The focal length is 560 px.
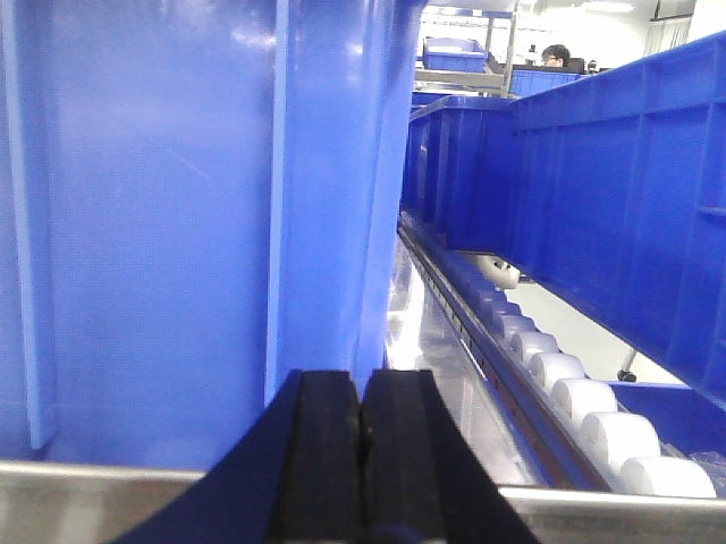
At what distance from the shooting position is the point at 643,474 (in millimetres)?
230

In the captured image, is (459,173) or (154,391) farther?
(459,173)

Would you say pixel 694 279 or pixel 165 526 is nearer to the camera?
pixel 165 526

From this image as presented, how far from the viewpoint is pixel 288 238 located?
0.16 m

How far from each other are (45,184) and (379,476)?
126 mm

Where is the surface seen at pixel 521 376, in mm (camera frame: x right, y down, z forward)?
(113, 85, 366)

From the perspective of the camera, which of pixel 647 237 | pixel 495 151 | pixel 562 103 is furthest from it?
pixel 495 151

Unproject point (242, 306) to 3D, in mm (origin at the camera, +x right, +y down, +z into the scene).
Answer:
(-33, 18, 173)

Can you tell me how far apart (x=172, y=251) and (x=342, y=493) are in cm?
11.0

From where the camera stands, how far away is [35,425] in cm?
19.0

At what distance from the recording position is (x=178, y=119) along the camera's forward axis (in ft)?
0.50

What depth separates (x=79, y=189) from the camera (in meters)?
0.17

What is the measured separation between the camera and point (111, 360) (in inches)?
7.27

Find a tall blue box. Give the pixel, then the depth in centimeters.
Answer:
(171, 204), 16.2 centimeters

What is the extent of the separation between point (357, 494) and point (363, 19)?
0.388 ft

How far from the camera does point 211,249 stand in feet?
0.55

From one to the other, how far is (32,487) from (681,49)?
1.158 feet

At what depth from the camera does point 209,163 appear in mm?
158
